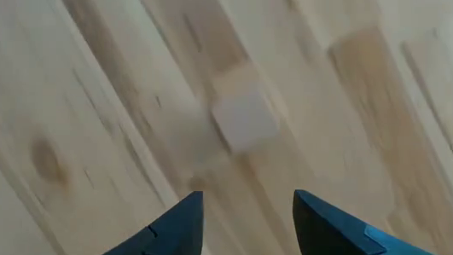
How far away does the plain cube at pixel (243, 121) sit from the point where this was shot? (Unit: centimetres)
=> Roughly 18.6cm.
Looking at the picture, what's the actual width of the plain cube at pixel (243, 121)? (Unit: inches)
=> Roughly 1.5in.
